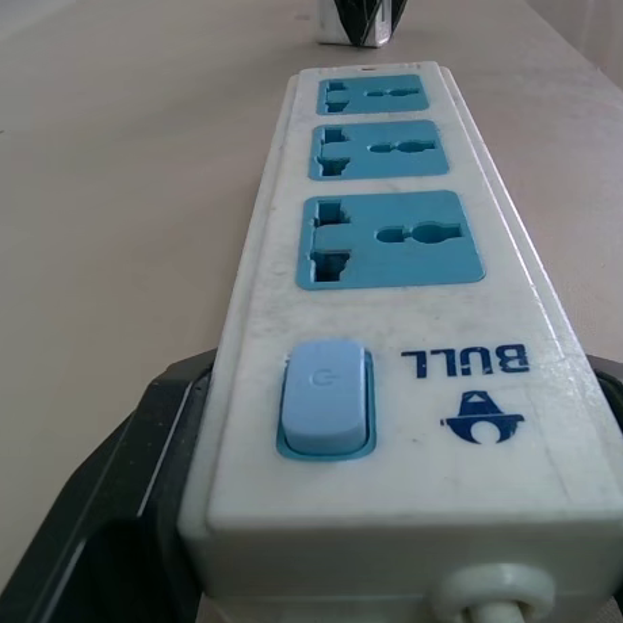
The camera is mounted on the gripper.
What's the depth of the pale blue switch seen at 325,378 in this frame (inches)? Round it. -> 3 inches
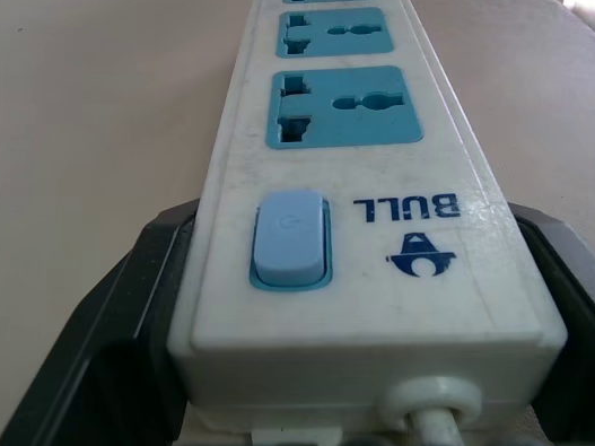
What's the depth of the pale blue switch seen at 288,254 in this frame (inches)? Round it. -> 3 inches
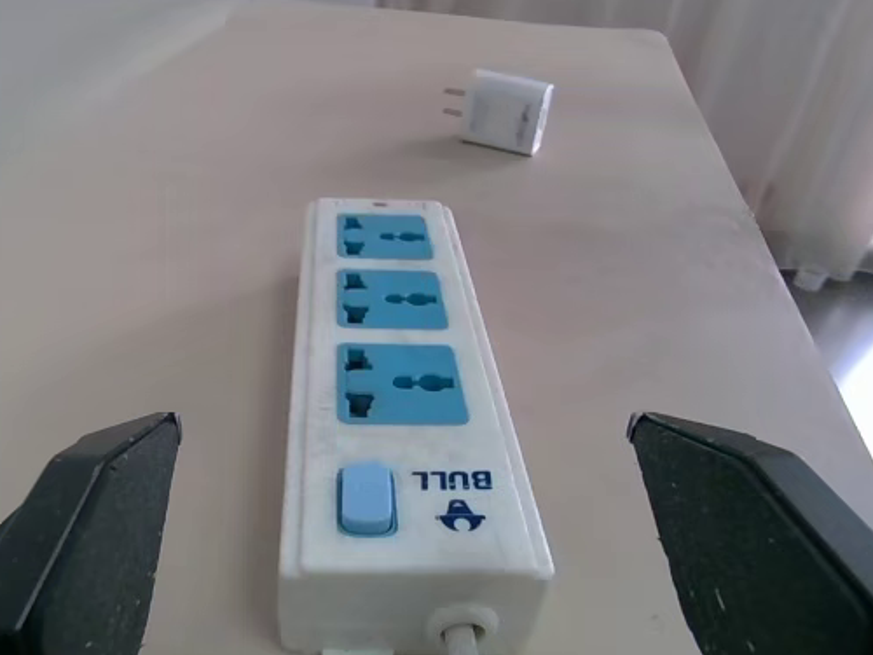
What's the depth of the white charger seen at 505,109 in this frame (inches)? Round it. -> 15 inches
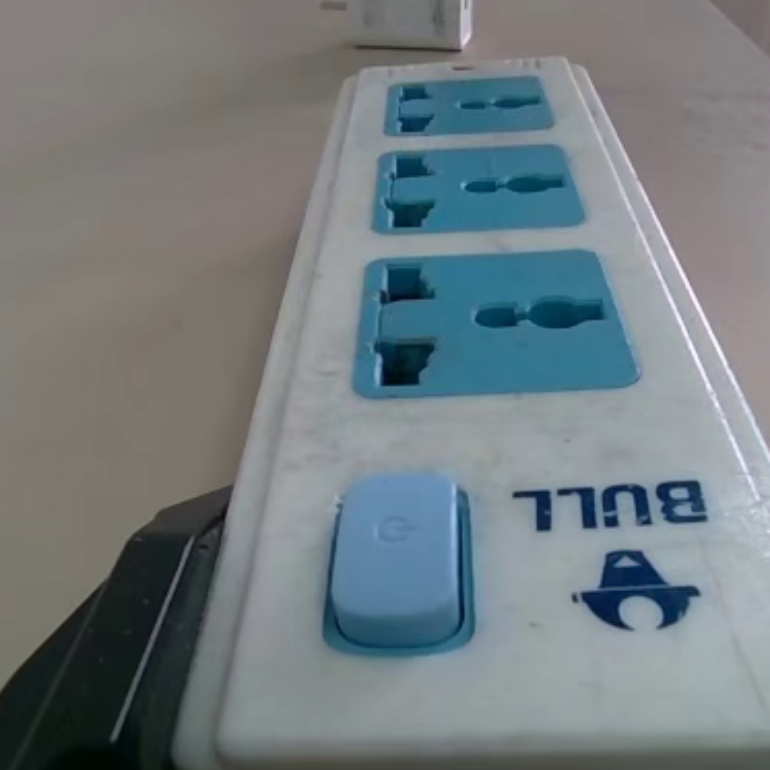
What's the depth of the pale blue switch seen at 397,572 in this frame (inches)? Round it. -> 3 inches
